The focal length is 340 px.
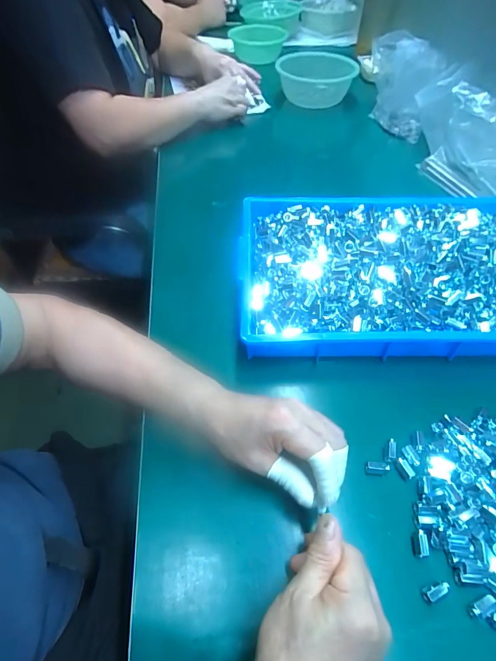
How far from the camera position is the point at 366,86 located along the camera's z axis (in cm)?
102.8

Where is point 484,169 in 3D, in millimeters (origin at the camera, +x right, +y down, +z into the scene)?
(388, -247, 613)

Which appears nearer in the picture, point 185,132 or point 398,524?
point 398,524

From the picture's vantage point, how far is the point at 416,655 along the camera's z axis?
0.708 ft

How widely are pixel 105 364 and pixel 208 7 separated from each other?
143.5 cm

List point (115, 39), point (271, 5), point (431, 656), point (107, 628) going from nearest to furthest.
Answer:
1. point (431, 656)
2. point (107, 628)
3. point (115, 39)
4. point (271, 5)

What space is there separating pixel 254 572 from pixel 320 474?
0.110 m

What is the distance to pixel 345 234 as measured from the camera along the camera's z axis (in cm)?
47.5

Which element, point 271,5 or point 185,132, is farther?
point 271,5

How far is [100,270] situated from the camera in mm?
988

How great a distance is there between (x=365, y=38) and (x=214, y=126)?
707 millimetres

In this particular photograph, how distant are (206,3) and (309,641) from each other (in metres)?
1.686

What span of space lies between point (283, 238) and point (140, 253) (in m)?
0.553

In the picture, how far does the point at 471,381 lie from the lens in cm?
38.3

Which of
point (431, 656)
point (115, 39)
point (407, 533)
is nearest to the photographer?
point (431, 656)

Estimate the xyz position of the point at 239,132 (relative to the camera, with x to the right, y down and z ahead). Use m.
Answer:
(-0.018, -0.430, 0.896)

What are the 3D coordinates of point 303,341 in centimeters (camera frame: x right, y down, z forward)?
(6.3, 2.0, 38.5)

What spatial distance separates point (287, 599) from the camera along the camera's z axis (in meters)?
0.201

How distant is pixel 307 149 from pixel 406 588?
949 millimetres

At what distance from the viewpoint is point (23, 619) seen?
0.248 m

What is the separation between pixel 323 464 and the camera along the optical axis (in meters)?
0.252

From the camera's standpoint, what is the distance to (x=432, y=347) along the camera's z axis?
40.0 cm

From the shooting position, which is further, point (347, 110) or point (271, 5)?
point (271, 5)
